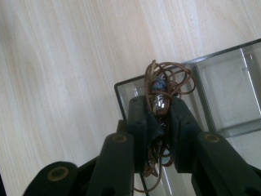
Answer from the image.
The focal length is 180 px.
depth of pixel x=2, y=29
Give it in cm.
about 18.7 centimeters
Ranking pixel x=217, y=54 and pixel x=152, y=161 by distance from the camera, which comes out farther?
pixel x=217, y=54
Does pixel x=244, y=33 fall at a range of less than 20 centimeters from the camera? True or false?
true
